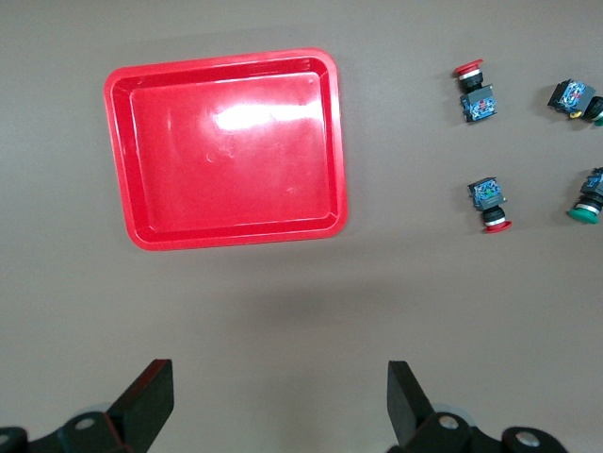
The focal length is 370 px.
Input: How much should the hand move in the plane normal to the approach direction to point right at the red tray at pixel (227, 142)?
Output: The gripper should go 10.5cm left and 16.0cm up.
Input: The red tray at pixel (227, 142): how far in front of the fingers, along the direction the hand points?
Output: About 39.6cm along the axis.
